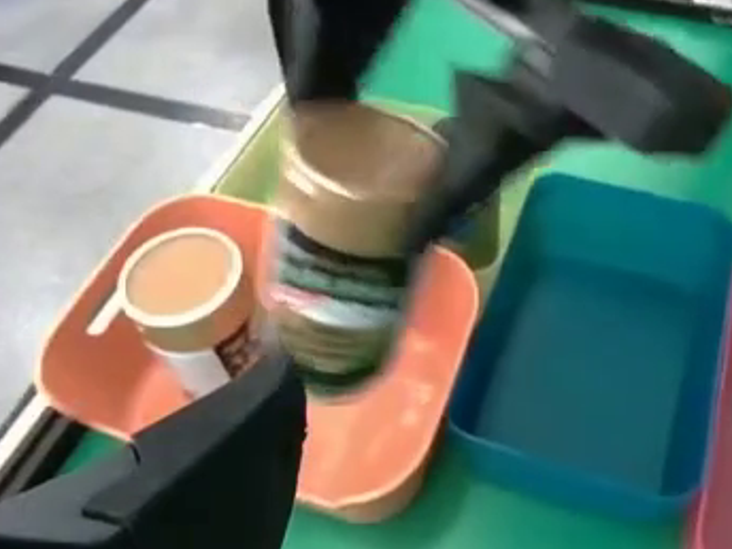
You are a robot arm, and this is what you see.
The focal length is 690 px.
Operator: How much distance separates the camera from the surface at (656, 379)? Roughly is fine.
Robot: 16 in
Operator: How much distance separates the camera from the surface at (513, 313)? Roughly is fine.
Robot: 17 in
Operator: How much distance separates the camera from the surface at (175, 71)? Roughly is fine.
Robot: 83 in
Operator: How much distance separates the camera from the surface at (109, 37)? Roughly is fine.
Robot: 89 in
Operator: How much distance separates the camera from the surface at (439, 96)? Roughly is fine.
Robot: 23 in
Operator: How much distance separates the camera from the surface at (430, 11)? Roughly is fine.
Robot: 26 in
